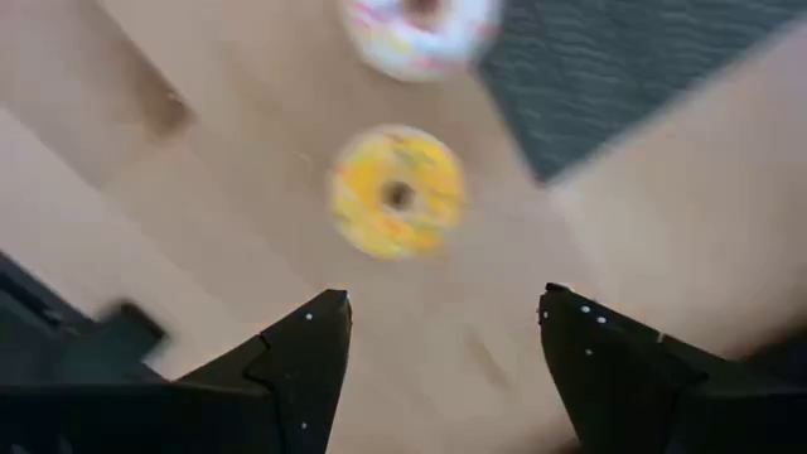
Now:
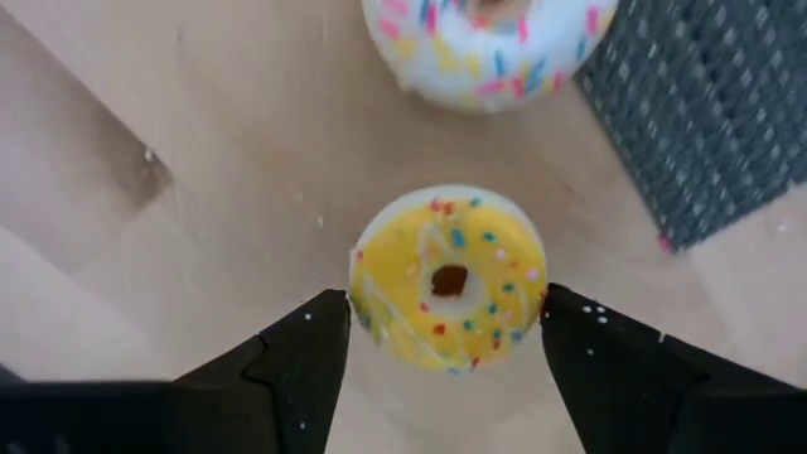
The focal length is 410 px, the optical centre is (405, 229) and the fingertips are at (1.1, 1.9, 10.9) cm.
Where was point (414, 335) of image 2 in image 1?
[380, 230]
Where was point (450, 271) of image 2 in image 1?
[401, 187]
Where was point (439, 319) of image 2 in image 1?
[396, 219]
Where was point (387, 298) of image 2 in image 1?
[360, 203]
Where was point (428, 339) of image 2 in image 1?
[389, 233]
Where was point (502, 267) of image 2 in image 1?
[435, 186]
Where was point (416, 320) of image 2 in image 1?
[381, 219]
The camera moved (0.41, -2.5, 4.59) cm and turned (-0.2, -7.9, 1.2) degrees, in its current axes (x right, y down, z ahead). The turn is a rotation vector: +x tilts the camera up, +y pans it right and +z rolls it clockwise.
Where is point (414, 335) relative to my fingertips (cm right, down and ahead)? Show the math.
In image 1: (380, 230)
Lens distortion: small
With the camera's turn undone = (380, 230) rotated by (0.2, 7.9, -1.2) degrees = (437, 228)
Parallax in y = 228 - 335 = -107 px
Pixels from centre = 228 - 229 = -1 px
Depth = (focal length * move down - pixels from centre * move ahead) / parallax = (410 * (-2.5) - (-1) * 4.59) / (-107) = (-1025 - (-4.59)) / (-107) = -1020.41 / (-107) = 9.5 cm
Right of the camera = (x - centre x) * depth / focal length = (414 - 405) * 9.5 / 410 = 0.2 cm
Down from the camera = (y - centre y) * depth / focal length = (335 - 229) * 9.5 / 410 = 2.5 cm
From the fingertips = (right, down, depth) - fingertips = (0.2, 2.5, 9.5) - (1.1, 1.9, 10.9) = (-0.9, 0.6, -1.4) cm
Between the fingers? yes
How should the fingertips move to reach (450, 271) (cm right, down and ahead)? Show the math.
In image 1: (401, 187)
Lens distortion: small
With the camera's turn undone = (401, 187) rotated by (0.2, 7.9, -1.2) degrees = (457, 185)
Parallax in y = 185 - 271 = -86 px
Pixels from centre = 185 - 229 = -44 px
Depth = (focal length * move down - pixels from centre * move ahead) / parallax = (410 * (-2.5) - (-44) * 4.59) / (-86) = (-1025 - (-201.96)) / (-86) = -823.04 / (-86) = 9.6 cm
Right of the camera = (x - centre x) * depth / focal length = (450 - 405) * 9.6 / 410 = 1.1 cm
Down from the camera = (y - centre y) * depth / focal length = (271 - 229) * 9.6 / 410 = 1.0 cm
From the fingertips = (right, down, depth) - fingertips = (1.1, 1.0, 9.6) - (1.1, 1.9, 10.9) = (0.0, -0.9, -1.3) cm
Between the fingers? maybe
